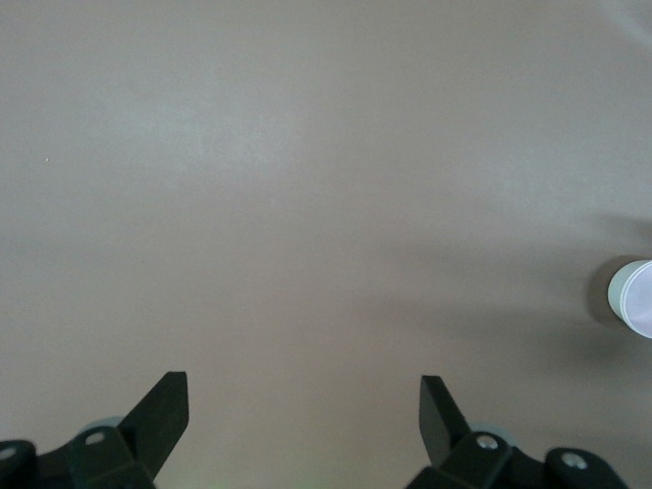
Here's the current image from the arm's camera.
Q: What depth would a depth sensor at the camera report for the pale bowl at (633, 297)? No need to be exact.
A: 57 cm
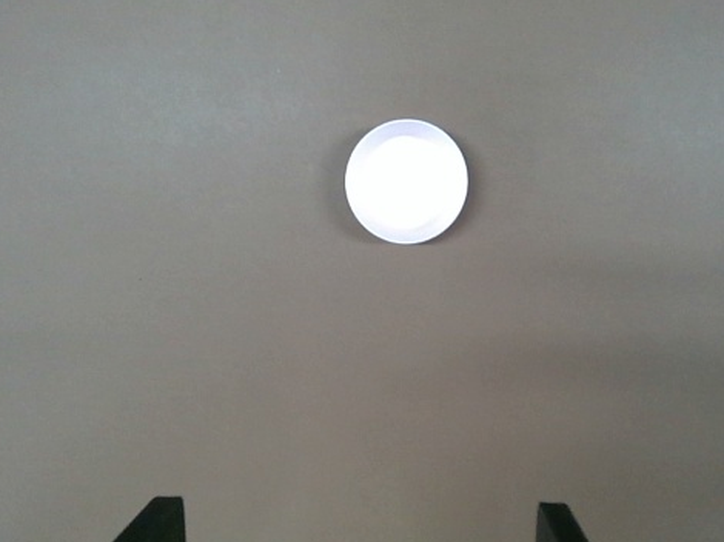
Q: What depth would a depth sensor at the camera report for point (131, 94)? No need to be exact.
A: 65 cm
